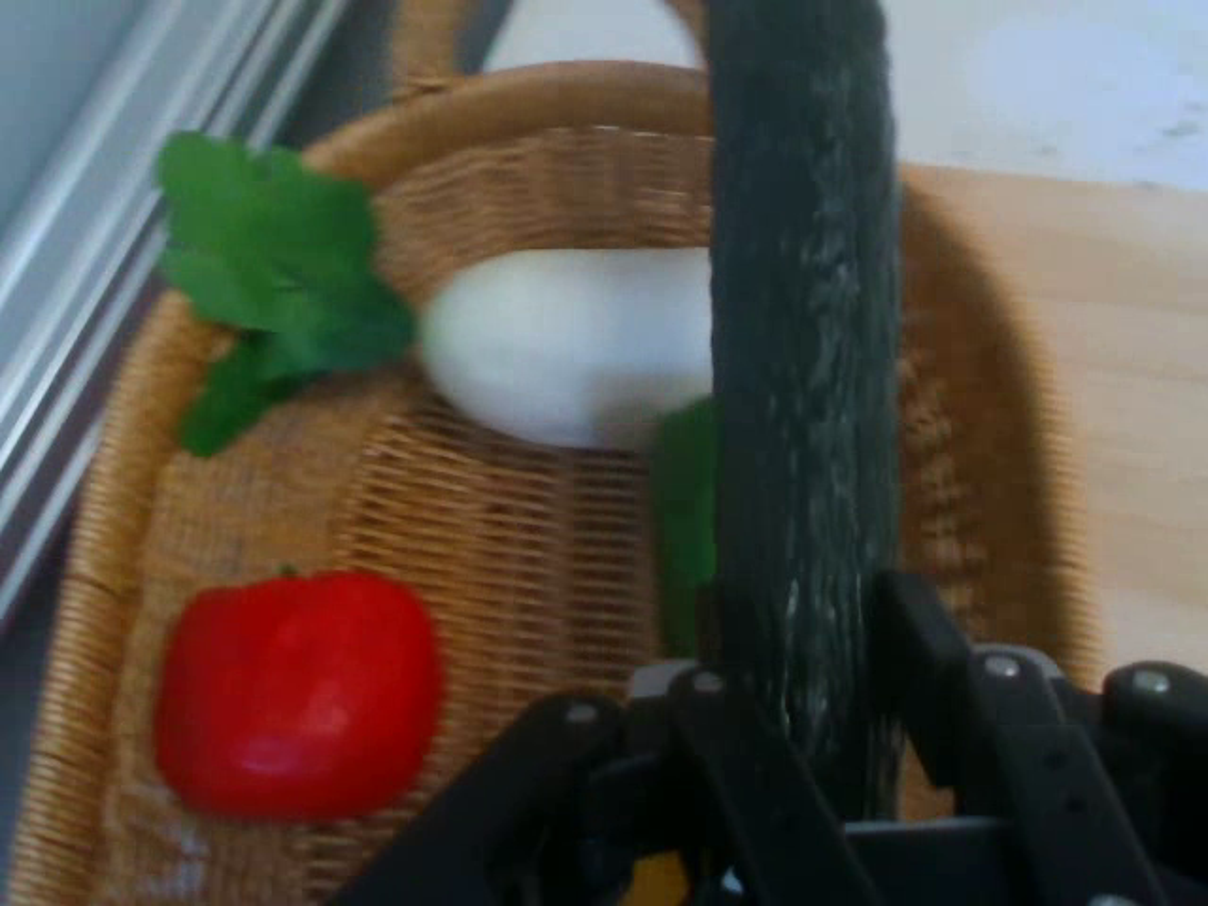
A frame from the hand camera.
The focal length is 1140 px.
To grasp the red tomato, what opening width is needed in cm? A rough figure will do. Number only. 7
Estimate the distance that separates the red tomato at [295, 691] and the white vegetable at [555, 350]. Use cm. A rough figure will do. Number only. 11
